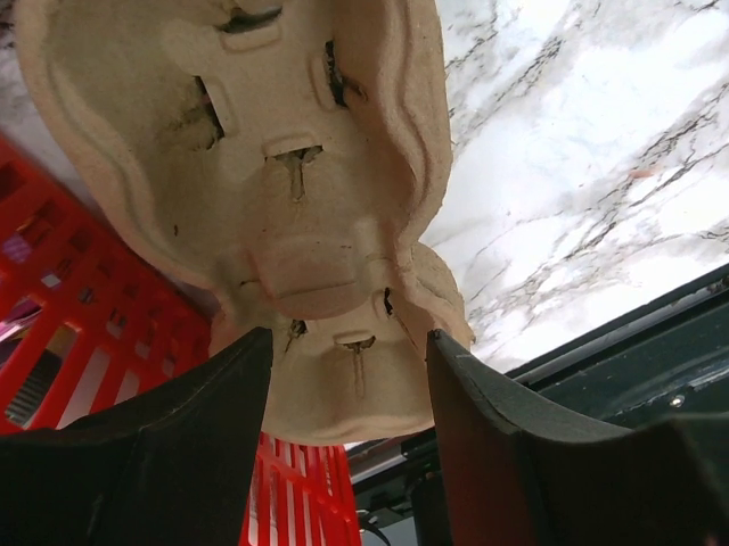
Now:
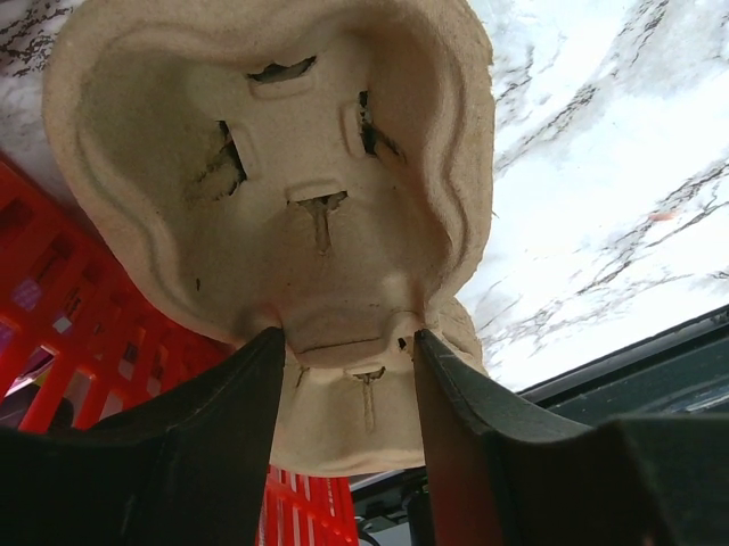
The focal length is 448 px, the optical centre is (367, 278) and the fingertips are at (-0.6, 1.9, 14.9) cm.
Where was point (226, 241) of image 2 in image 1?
[205, 195]
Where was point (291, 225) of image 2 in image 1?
[268, 179]
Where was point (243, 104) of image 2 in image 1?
[216, 58]
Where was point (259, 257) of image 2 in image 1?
[237, 211]
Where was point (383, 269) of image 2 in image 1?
[355, 214]
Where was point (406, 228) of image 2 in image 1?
[376, 176]
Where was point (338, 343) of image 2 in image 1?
[313, 287]
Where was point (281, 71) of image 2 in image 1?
[250, 22]
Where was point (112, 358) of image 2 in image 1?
[100, 317]
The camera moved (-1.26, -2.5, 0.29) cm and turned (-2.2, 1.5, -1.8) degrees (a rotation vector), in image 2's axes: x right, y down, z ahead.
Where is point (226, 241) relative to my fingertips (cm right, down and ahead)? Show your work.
In image 1: (205, 195)
Lens distortion: small
Corrected for the turn = (205, 195) rotated by (2.2, -1.5, 1.8) degrees = (193, 171)
Parallax in y = 171 − 241 = -70 px
Pixels from centre = 171 − 278 = -107 px
Depth = (focal length × move down − pixels from centre × move ahead) / parallax = (448 × (-2.5) − (-107) × 0.29) / (-70) = (-1120 − (-31.03)) / (-70) = -1088.97 / (-70) = 15.6 cm
Right of the camera = (x − centre x) × depth / focal length = (226 − 367) × 15.6 / 448 = -4.9 cm
Down from the camera = (y − centre y) × depth / focal length = (241 − 278) × 15.6 / 448 = -1.3 cm
From the fingertips = (right, down, depth) − fingertips = (-4.9, -1.3, 15.6) − (-0.6, 1.9, 14.9) = (-4.3, -3.2, 0.7) cm
Between the fingers? no
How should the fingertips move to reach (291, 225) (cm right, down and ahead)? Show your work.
In image 1: (268, 179)
Lens distortion: small
Corrected for the turn = (268, 179) rotated by (2.2, -1.5, 1.8) degrees = (258, 157)
Parallax in y = 157 − 225 = -68 px
Pixels from centre = 157 − 278 = -121 px
Depth = (focal length × move down − pixels from centre × move ahead) / parallax = (448 × (-2.5) − (-121) × 0.29) / (-68) = (-1120 − (-35.09)) / (-68) = -1084.91 / (-68) = 16.0 cm
Right of the camera = (x − centre x) × depth / focal length = (291 − 367) × 16.0 / 448 = -2.7 cm
Down from the camera = (y − centre y) × depth / focal length = (225 − 278) × 16.0 / 448 = -1.9 cm
From the fingertips = (right, down, depth) − fingertips = (-2.7, -1.9, 16.0) − (-0.6, 1.9, 14.9) = (-2.1, -3.8, 1.1) cm
Between the fingers? no
